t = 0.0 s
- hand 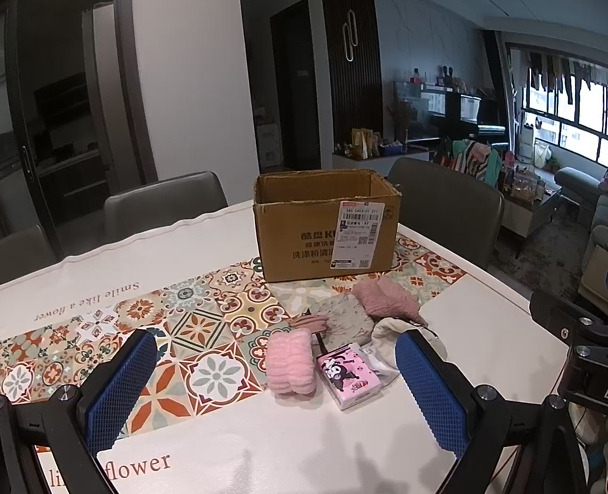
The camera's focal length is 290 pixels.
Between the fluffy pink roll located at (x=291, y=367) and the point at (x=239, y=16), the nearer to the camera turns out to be the fluffy pink roll located at (x=291, y=367).
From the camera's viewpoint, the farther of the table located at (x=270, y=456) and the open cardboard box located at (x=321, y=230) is the open cardboard box.
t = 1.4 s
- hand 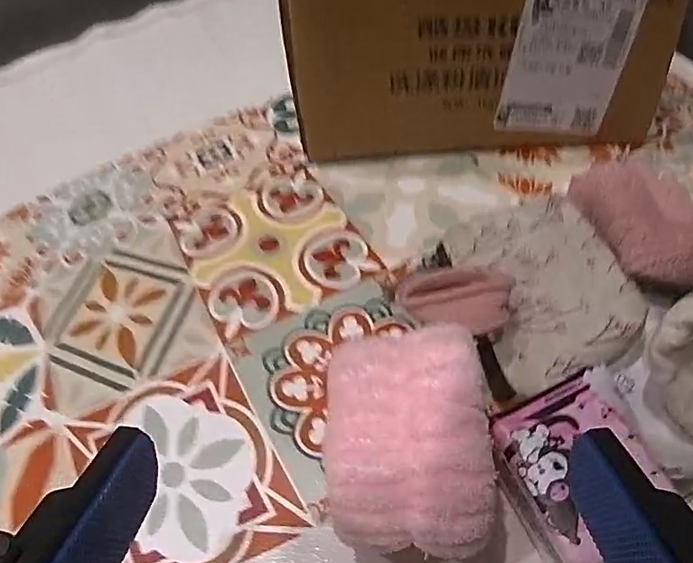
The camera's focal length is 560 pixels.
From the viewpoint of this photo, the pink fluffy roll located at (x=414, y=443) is 0.159m away.
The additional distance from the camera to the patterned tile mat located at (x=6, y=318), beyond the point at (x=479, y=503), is 0.126m.
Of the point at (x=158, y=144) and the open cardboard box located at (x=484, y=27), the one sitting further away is the point at (x=158, y=144).
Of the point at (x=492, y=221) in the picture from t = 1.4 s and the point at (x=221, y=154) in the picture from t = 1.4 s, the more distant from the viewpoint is the point at (x=221, y=154) in the picture from t = 1.4 s.
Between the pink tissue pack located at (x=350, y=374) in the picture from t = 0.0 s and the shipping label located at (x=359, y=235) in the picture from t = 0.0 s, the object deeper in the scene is the shipping label.
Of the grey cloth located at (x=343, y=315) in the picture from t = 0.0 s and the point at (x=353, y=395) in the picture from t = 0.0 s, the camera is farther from the grey cloth located at (x=343, y=315) in the picture from t = 0.0 s.
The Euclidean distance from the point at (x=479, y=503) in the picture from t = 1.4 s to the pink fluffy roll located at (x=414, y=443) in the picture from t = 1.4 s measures 0.027m.
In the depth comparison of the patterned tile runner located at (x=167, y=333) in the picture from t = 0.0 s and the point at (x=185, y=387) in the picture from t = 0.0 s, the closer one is the point at (x=185, y=387) in the picture from t = 0.0 s.
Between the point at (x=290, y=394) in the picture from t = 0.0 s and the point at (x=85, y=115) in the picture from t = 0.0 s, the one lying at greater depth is the point at (x=85, y=115) in the picture from t = 0.0 s.
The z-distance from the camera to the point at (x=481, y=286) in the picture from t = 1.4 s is 0.215m.
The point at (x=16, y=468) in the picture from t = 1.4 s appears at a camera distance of 0.217m.
